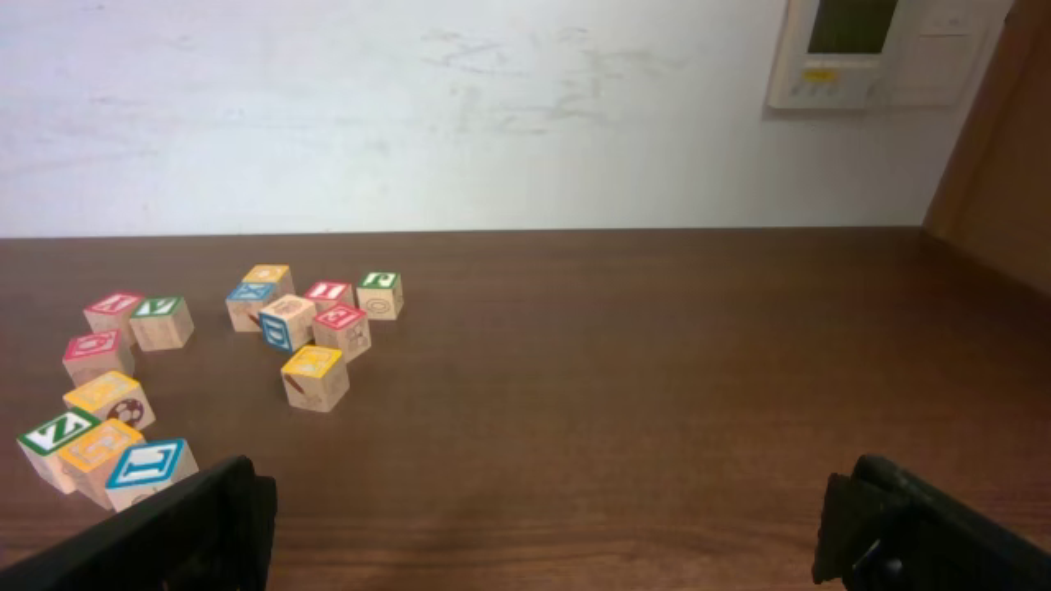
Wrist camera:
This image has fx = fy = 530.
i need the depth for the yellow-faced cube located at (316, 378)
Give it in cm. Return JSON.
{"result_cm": 34.4}
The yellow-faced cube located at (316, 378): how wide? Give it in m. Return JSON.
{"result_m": 0.038}
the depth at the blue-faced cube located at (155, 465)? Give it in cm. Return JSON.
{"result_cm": 27.7}
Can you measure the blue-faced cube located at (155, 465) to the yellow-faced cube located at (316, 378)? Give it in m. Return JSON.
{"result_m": 0.096}
